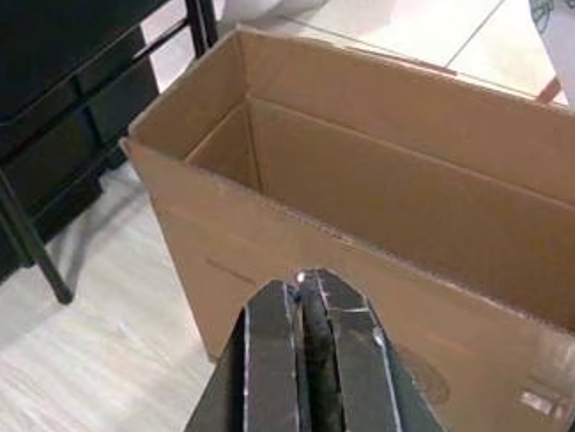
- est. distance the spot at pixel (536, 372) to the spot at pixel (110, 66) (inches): 27.7
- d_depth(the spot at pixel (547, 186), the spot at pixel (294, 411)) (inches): 22.5
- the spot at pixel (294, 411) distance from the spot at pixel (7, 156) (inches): 35.4
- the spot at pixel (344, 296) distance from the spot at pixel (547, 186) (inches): 23.5
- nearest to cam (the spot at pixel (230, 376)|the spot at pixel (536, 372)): spot at pixel (230, 376)
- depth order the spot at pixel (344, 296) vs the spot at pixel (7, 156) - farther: spot at pixel (7, 156)
